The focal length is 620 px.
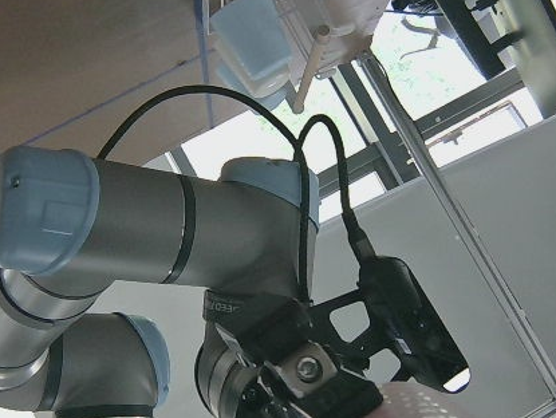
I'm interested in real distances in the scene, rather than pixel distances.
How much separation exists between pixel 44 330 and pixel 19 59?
39.2 centimetres

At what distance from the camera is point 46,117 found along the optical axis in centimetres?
92.5

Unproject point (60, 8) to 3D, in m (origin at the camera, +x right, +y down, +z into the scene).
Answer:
(-0.239, -0.220, 0.704)

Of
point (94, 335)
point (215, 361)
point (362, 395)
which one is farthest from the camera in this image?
point (94, 335)

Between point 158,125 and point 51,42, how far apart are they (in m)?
0.452

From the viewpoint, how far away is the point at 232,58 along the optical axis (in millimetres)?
752

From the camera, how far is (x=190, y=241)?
41.7cm

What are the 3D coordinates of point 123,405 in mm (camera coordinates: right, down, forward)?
(-167, 213, 661)

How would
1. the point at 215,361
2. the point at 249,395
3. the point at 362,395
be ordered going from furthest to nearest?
1. the point at 215,361
2. the point at 249,395
3. the point at 362,395

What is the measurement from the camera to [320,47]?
2.331 ft

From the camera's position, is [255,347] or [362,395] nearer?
[362,395]

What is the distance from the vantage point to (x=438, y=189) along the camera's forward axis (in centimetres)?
139.8

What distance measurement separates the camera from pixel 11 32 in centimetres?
69.6

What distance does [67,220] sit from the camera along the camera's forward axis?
0.371m

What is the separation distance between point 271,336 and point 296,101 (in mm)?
670

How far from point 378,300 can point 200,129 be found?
41.46 inches

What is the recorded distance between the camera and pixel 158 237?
0.404 meters

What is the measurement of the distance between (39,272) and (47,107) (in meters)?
0.570

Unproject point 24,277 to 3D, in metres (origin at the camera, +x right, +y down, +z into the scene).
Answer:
(-0.177, 0.048, 0.433)

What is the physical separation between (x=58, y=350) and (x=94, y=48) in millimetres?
397

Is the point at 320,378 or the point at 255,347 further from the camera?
the point at 255,347

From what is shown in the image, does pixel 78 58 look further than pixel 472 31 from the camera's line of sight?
No

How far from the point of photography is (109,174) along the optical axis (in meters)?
0.393
